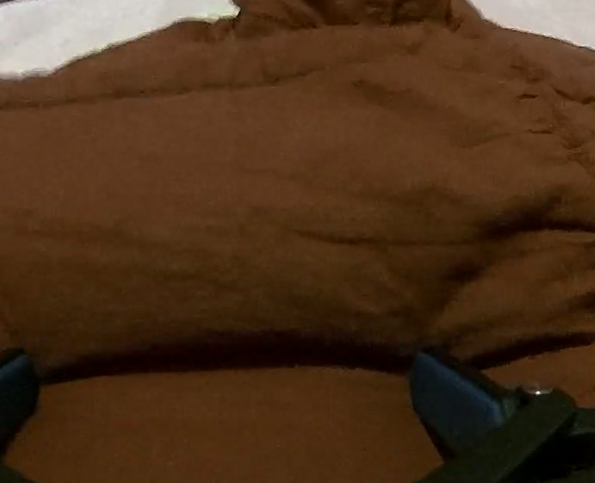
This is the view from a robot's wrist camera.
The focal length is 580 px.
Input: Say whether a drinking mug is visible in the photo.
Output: No, there is no drinking mug in view.
Input: Tell me how far into the scene the large brown padded jacket located at (214, 191) sits, measured from the camera.
Output: roughly 14.8 centimeters
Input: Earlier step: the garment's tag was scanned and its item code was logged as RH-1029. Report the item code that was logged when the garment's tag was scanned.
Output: The logged item code was RH-1029.
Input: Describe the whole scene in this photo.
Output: A large piece of brown, padded-looking fabric, possibly a jacket, fills most of the view, with creases and folds across it. A white surface shows at the top corners. Dark gripper fingers with blue parts reach in at the lower left and lower right.
Input: Guess how far the point at (10, 57) is from the lens.
Output: roughly 30.7 centimeters
Input: Compute the depth of the point at (528, 283) in camera coordinates.
Output: roughly 15.0 centimeters
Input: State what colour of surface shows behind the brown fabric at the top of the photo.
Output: A white surface
Input: I'm wondering how far the point at (120, 32) is from the large brown padded jacket located at (214, 191).
Output: roughly 23.0 centimeters
